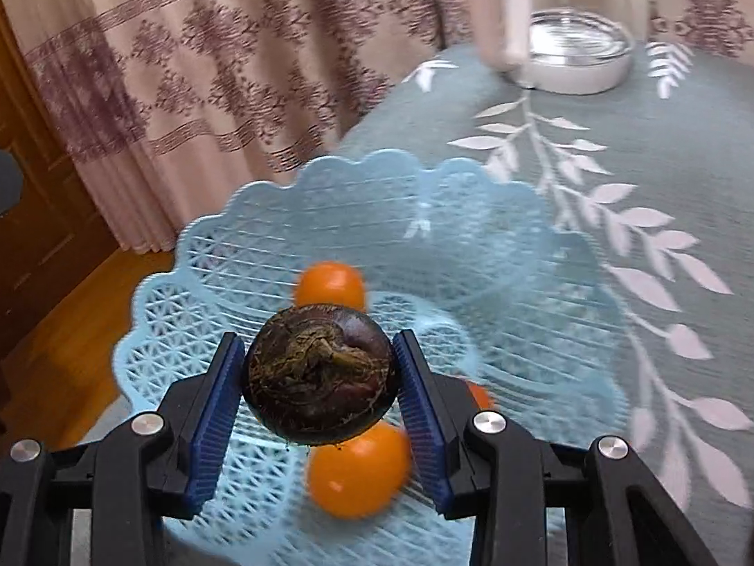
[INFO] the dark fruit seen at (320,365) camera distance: 10.0 cm
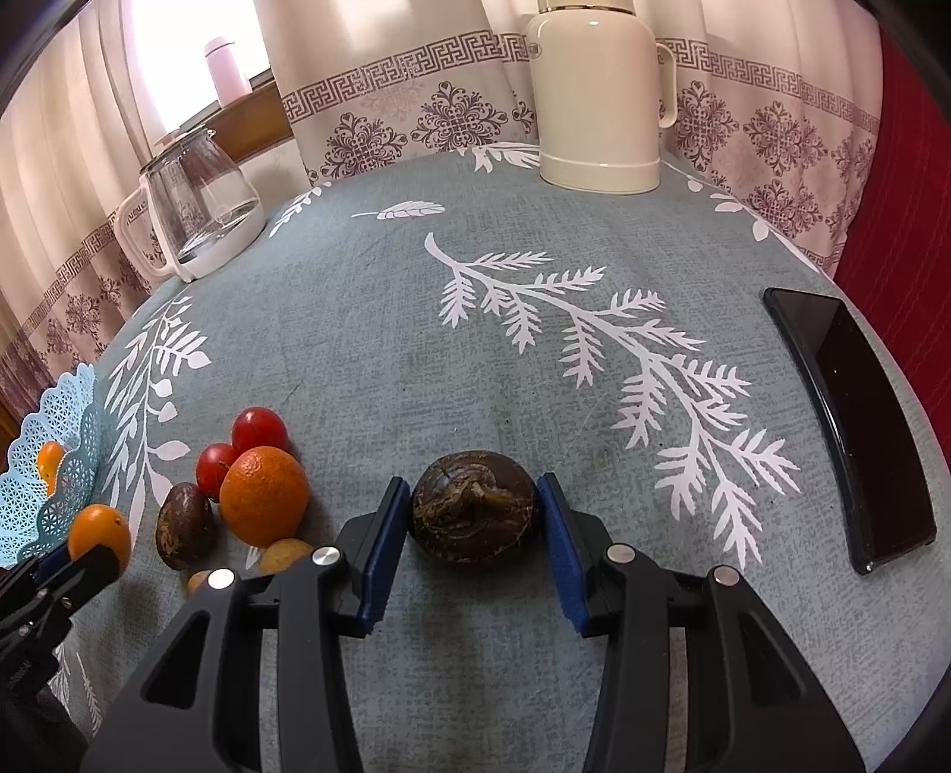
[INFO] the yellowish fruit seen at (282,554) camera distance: 10.2 cm
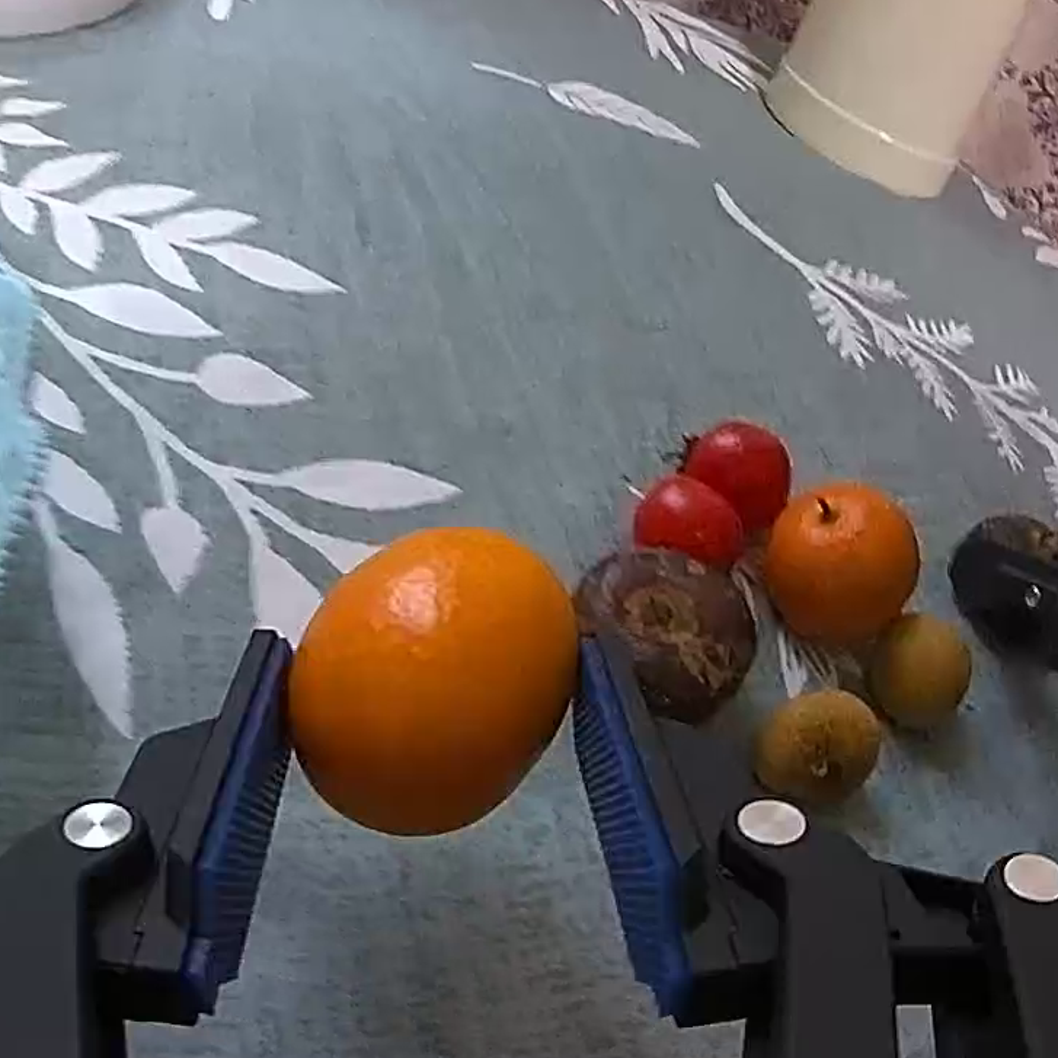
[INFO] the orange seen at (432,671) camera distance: 10.3 cm
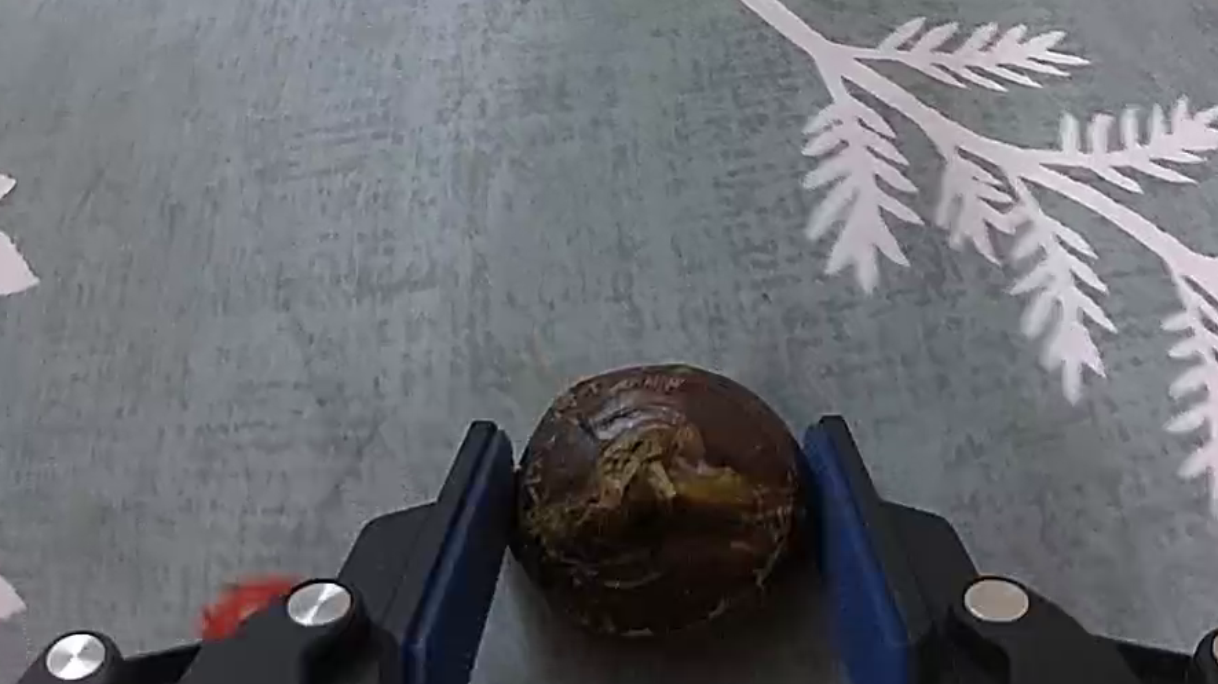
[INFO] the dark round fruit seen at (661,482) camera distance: 10.0 cm
